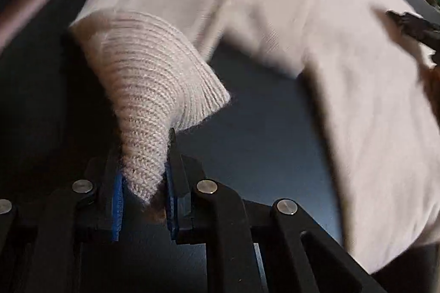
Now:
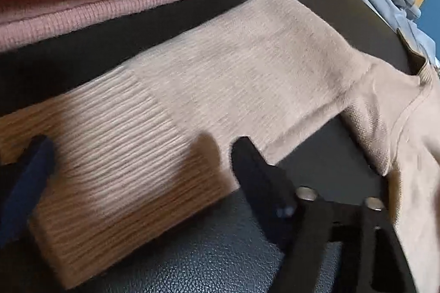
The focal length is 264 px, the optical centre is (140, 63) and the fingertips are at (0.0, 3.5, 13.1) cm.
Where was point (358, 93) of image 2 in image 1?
[236, 11]
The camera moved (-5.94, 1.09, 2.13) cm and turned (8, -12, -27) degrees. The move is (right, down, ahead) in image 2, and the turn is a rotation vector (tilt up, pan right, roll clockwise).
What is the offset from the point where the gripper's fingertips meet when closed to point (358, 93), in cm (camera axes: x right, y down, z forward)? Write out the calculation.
Same point in image 1: (236, 11)
Lens distortion: too large to triangulate
Estimated depth: about 16.8 cm
Right of the camera: about 18.8 cm
Down from the camera: about 2.5 cm
From the fingertips = (right, down, depth) - fingertips = (18.8, 2.5, 16.8) - (0.0, 3.5, 13.1) = (18.8, -1.0, 3.7) cm
Is that point where the fingertips would close? no
